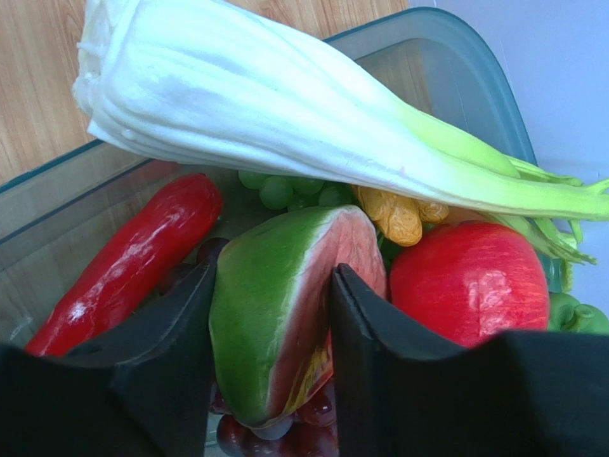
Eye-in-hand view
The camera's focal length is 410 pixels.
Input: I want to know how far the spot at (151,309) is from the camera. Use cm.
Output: 9.8
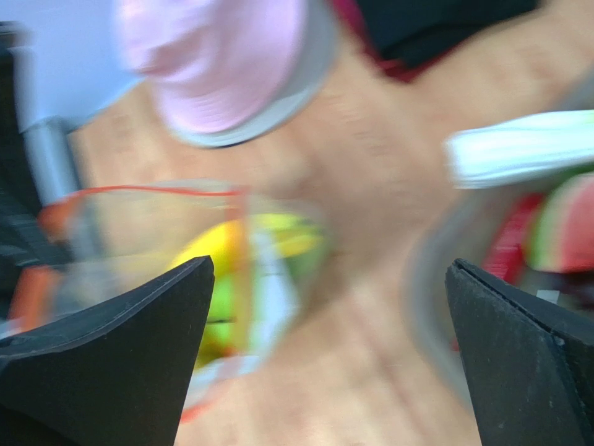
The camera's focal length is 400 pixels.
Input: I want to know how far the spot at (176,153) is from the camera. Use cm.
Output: 57.1
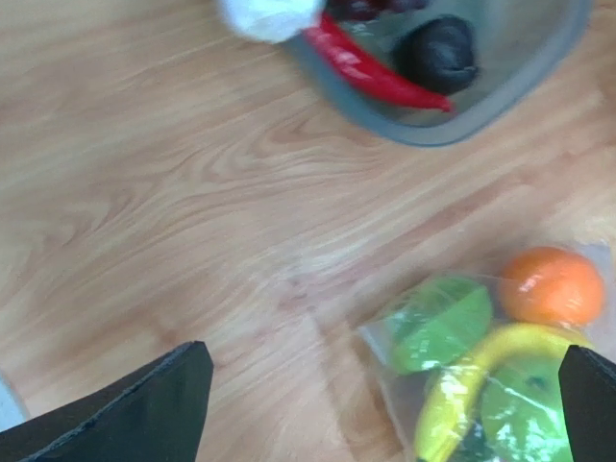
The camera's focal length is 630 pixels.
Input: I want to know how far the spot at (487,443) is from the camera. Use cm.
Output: 38.6
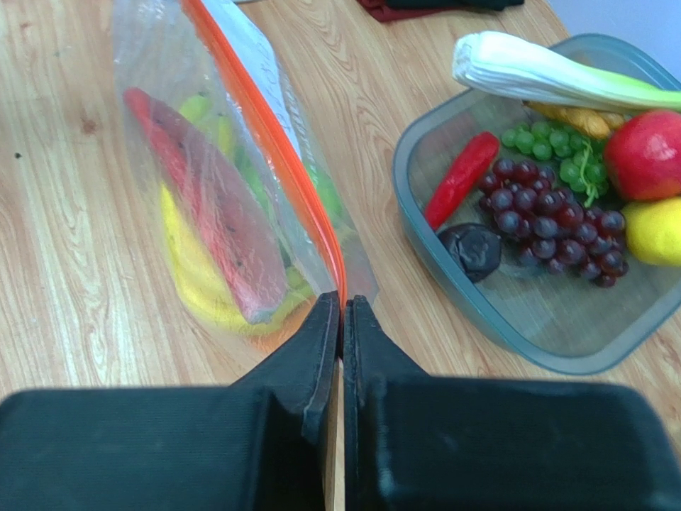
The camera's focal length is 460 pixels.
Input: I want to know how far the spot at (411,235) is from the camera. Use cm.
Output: 38.8
